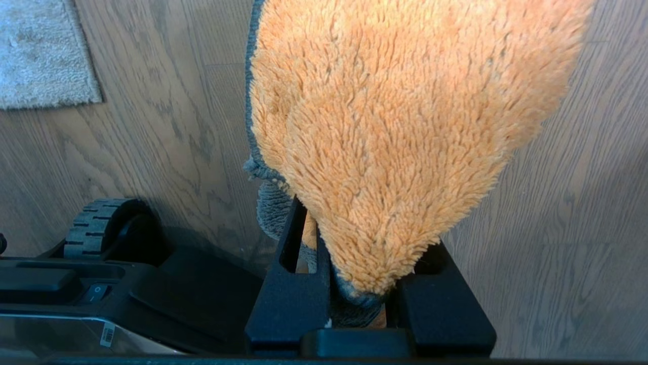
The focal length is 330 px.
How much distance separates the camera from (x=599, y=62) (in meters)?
0.39

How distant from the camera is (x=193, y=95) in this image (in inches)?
17.57

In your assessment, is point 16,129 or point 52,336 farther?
point 16,129

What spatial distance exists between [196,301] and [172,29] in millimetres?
335

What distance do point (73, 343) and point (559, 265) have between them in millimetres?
684

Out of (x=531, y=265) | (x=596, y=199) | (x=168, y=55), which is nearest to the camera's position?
(x=168, y=55)

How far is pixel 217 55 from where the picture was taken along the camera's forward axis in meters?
0.42

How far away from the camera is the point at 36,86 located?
41.9cm

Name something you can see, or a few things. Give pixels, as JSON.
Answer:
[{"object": "orange cloth", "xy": [394, 127]}]

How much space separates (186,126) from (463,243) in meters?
0.47

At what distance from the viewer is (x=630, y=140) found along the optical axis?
436 millimetres

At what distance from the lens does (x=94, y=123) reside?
47.1 centimetres

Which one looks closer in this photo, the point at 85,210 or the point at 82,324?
the point at 82,324

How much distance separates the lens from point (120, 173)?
0.51 meters

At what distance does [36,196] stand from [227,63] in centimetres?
41.0

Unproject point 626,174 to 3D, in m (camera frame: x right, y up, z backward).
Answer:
(0.435, 0.010, -0.459)

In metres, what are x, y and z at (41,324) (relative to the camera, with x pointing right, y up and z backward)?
(-0.271, -0.138, -0.311)

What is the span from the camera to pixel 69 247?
418mm
